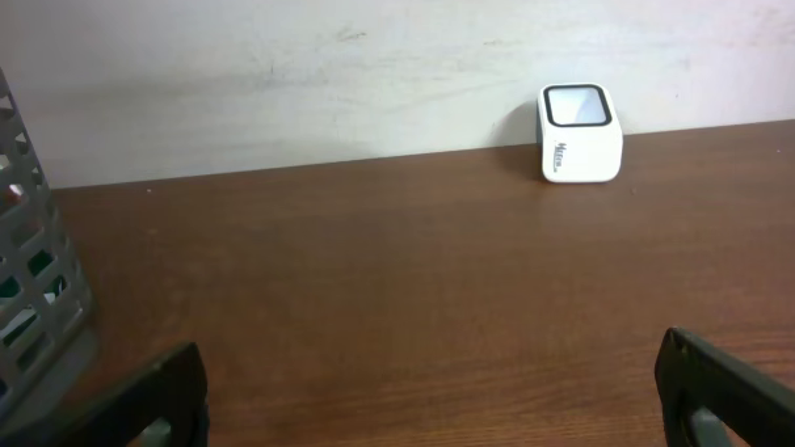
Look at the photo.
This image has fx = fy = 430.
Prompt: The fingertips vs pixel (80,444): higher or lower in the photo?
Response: higher

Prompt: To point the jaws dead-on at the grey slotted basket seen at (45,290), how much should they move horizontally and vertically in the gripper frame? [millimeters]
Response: left by 252mm and down by 100mm

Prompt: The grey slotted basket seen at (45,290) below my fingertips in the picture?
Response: no

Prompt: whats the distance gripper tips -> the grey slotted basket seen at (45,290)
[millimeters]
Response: 315mm

